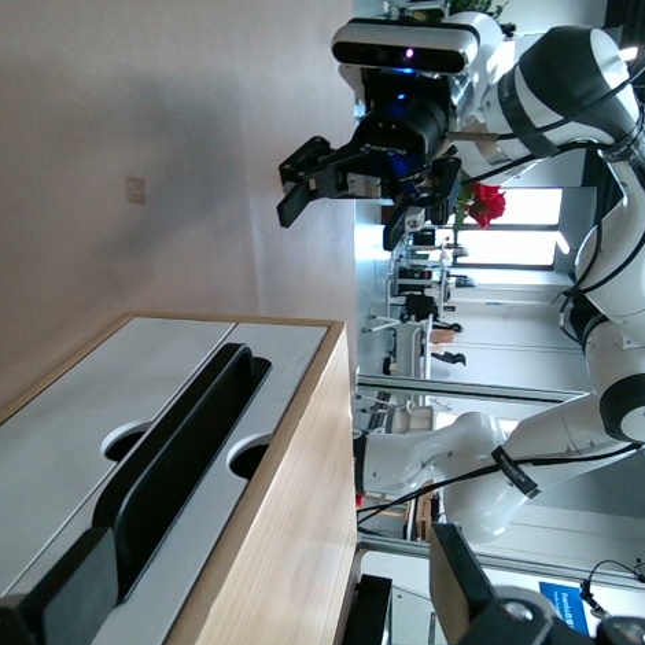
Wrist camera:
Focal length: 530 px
(1) Is there a handle in this image? True or false?
Solution: True.
(2) How far apart are the fingertips and the drawer at <292, 350> (cm)?
Solution: The distance from the fingertips to the drawer at <292, 350> is 24.8 cm.
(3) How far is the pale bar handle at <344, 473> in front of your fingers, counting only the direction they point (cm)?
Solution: I'd need a view that shows the pale bar handle, and this one doesn't.
